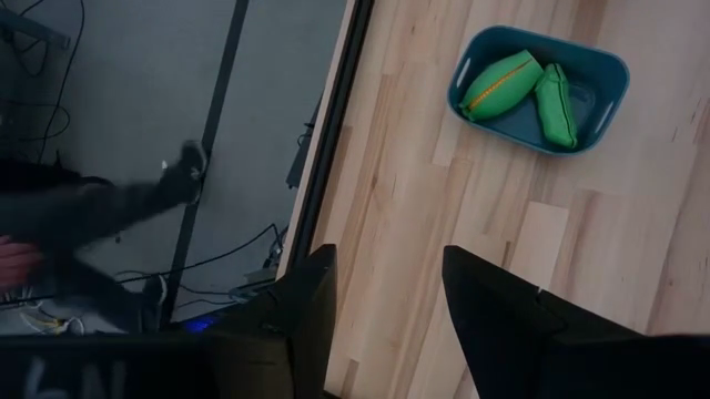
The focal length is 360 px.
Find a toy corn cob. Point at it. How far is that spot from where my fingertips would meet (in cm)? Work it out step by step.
Where the fingertips would meet: pixel (391, 265), depth ≈ 11.0 cm
Toy corn cob: pixel (504, 83), depth ≈ 38.5 cm
Forward = object depth − fingertip depth = 38.5 − 11.0 = 27.5 cm
Right of the fingertips ≈ 14.8 cm
Down from the fingertips ≈ -14.7 cm
Distance = √(forward² + right² + down²) = √(27.5² + 14.8² + (-14.7)²) = 34.5 cm
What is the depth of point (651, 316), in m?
0.362
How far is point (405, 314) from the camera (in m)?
0.449
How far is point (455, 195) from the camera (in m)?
0.439
